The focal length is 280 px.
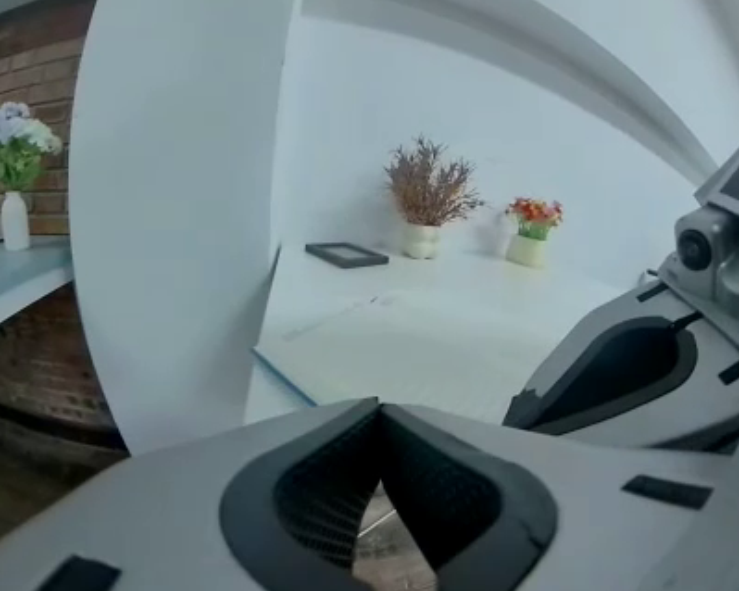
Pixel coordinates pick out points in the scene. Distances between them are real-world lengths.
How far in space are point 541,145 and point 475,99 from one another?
0.930 feet

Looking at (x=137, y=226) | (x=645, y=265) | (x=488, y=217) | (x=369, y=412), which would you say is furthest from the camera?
(x=645, y=265)

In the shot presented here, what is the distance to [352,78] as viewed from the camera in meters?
0.53

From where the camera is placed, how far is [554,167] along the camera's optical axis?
0.75 meters

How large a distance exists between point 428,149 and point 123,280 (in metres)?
0.64

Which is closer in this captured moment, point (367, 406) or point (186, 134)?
point (367, 406)

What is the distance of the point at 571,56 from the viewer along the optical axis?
0.59m

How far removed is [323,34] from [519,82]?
57.4 cm

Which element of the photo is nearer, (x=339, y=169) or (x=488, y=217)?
(x=339, y=169)

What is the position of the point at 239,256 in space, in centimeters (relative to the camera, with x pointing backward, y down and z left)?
(-45.6, -6.3, 22.3)

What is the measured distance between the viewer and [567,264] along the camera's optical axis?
913 mm

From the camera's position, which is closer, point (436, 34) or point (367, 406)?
point (367, 406)

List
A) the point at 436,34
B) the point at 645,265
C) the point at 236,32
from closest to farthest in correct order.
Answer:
the point at 236,32 < the point at 436,34 < the point at 645,265

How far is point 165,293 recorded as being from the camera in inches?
17.67

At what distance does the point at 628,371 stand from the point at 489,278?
45.4cm

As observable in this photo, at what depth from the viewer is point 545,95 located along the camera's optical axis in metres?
0.65

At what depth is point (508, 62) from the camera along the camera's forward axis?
585 millimetres

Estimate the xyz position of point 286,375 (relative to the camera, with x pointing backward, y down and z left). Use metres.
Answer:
(-0.211, 0.062, 0.064)

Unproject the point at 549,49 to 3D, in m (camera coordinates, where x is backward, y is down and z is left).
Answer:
(-0.588, -0.774, -0.574)

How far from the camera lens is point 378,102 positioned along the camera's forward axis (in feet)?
1.85

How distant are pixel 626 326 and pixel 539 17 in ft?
2.95

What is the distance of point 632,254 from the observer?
1.04 metres

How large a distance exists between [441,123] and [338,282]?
1.685 feet
